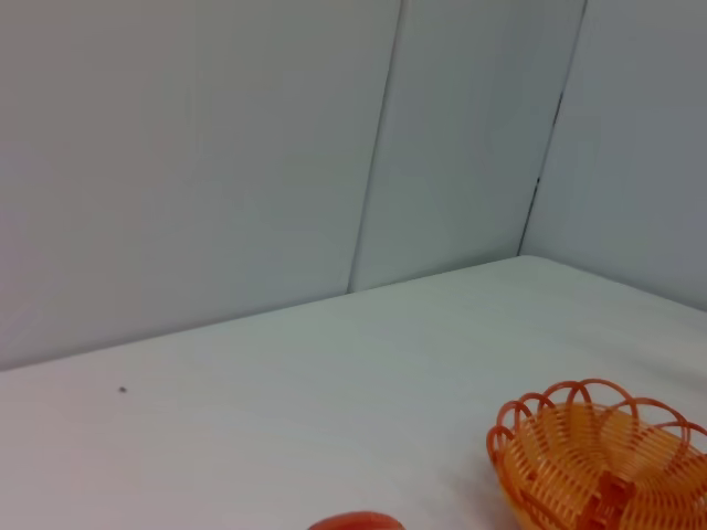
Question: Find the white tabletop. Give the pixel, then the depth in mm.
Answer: [333, 377], 479 mm

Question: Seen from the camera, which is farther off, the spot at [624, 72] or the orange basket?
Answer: the spot at [624, 72]

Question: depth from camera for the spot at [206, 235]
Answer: 491 mm

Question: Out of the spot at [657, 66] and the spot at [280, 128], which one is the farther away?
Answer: the spot at [657, 66]

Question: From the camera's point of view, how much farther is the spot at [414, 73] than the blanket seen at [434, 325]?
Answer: The camera can't see the blanket from here.

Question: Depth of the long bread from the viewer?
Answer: I don't see the long bread anywhere in the frame.

